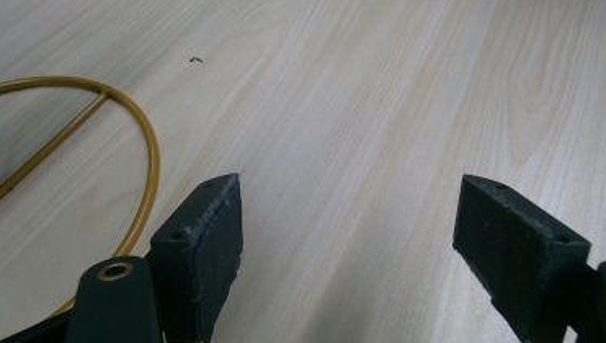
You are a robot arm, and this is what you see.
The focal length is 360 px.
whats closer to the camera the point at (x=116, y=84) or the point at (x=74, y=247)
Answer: The point at (x=74, y=247).
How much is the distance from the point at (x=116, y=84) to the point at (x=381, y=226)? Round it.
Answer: 18 cm.
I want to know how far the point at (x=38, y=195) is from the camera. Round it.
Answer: 18 cm.
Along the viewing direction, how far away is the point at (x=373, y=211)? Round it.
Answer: 17 cm.
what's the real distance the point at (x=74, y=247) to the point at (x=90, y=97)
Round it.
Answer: 9 cm.
